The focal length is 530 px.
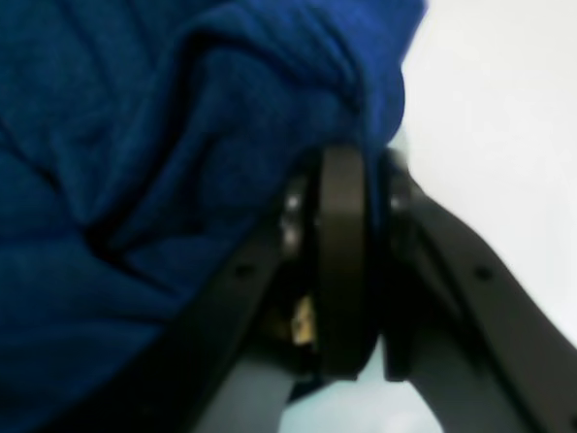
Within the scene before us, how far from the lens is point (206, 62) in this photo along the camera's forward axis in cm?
12.4

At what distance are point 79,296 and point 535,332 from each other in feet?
0.352

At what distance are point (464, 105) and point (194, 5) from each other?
0.069 metres

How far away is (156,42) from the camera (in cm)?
12.9

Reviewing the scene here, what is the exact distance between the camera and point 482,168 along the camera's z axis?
0.439ft

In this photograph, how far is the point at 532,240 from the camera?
0.441 feet

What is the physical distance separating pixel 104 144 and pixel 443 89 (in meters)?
0.083

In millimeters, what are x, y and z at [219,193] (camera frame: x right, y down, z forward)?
(-16, -5, 129)

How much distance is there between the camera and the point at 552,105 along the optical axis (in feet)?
0.427

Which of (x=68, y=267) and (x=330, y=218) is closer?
(x=330, y=218)

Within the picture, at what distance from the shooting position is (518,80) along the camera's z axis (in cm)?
13.1

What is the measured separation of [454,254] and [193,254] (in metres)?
0.070

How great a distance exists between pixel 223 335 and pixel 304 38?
6.9cm

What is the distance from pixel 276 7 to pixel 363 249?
5.7 centimetres

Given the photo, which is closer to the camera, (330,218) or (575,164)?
(330,218)

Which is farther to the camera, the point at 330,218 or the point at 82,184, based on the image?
the point at 82,184

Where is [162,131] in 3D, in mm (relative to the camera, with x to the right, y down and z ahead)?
(-28, -19, 126)

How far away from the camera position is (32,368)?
0.138 meters

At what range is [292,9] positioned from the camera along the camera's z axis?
11.4cm

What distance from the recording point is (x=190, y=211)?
13.1cm

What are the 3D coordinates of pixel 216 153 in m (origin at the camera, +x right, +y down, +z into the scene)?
(-0.016, -0.014, 0.127)
